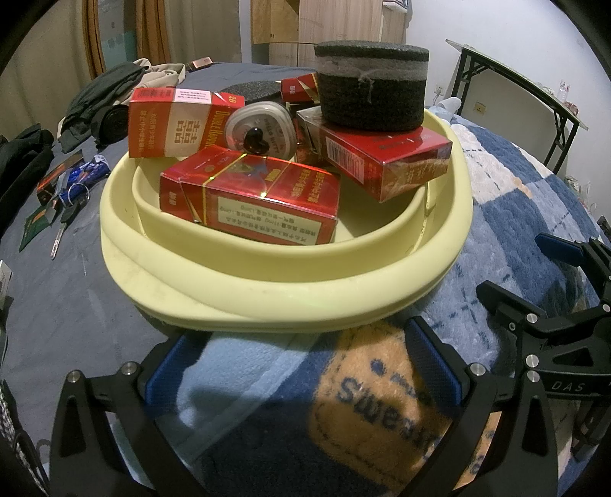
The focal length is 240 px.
How far is the surface at column 124, row 147 beyond the surface at column 160, row 294 as seen from the camera (meters)?
0.140
how about the dark foam disc at column 372, row 86, is it farther than 0.2 m from the camera
no
Along the viewing direction, how far away is the yellow basin at column 267, row 283 (meters)?
0.075
The surface at column 188, row 387 vs the surface at column 440, row 119, which is nearer the lens?
surface at column 188, row 387
Is the surface at column 256, row 423 more than 0.04 m from where the picture was taken?
yes
need distance the dark foam disc at column 372, row 86 to the surface at column 337, row 293
(Unit: meters)
0.094
The surface at column 372, row 328 — depth (meters)?
0.099
Where along the depth axis is the surface at column 337, row 293, counting from the camera (meters)?
0.073
